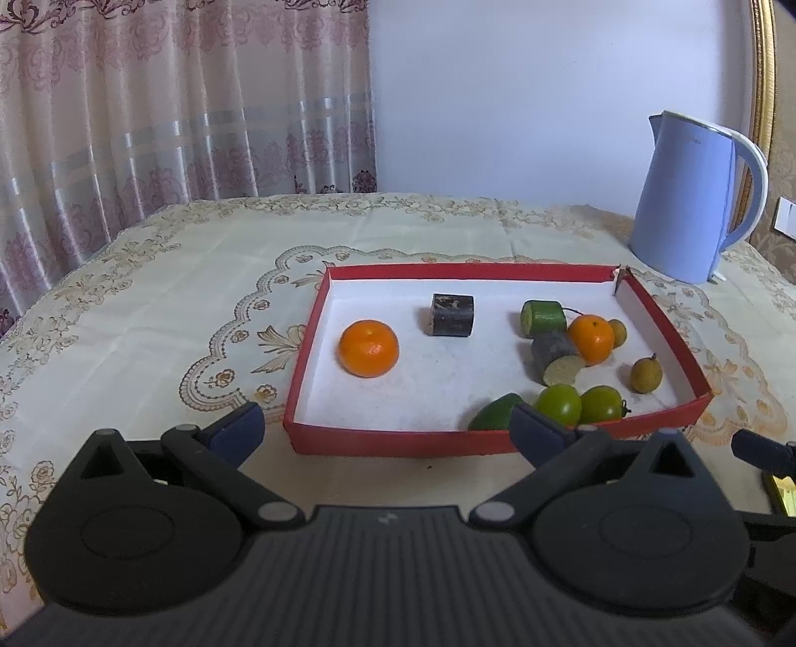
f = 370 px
Given the pale blue electric kettle, is the green cylinder near [543, 318] down or up from it in the picture? -> down
Direction in the image for moving the lone orange mandarin to the pale blue electric kettle? Answer up or down. -> up
When the pale blue electric kettle is moved to the dark cut cane cylinder near [451, 314], is the motion up or down in the image? -> down
Someone wants to drag the lone orange mandarin to the pale blue electric kettle. Do they drag it right or left in the picture? -> right
The pale blue electric kettle is where the green cylinder near [543, 318] has to end up. Which way does it move, left or right? -> right
